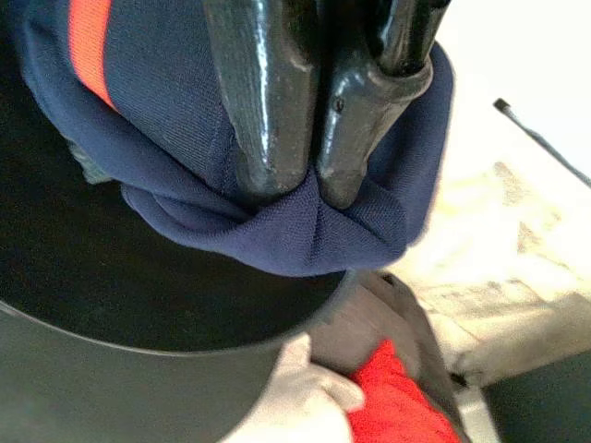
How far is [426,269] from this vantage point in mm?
1104

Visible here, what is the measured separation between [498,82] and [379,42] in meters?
0.843

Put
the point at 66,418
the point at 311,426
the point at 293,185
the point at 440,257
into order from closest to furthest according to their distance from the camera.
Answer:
the point at 293,185, the point at 66,418, the point at 311,426, the point at 440,257

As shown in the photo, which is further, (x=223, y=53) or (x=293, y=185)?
(x=293, y=185)

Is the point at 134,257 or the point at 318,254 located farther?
the point at 134,257

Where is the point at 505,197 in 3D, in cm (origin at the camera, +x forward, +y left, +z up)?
(94.2, -54.7, 7.4)

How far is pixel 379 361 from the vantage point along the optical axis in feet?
2.489

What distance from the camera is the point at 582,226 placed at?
1.004 metres

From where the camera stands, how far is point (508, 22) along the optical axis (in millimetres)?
675

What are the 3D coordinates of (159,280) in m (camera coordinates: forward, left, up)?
(0.327, 0.120, -0.049)

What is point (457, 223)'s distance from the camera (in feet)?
3.266

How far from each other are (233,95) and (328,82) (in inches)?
0.64

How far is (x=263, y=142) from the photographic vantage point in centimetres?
6.6

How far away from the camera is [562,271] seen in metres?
1.116

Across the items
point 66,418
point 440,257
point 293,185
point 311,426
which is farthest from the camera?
point 440,257

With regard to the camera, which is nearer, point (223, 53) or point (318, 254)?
point (223, 53)

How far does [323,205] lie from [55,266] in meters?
0.260

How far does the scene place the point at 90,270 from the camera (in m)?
0.294

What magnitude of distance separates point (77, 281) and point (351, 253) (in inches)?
10.20

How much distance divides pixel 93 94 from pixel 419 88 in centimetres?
9.9

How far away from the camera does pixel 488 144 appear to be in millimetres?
849

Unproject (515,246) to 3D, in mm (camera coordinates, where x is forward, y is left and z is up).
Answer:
(1050, -640, -62)

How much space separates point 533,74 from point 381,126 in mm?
867
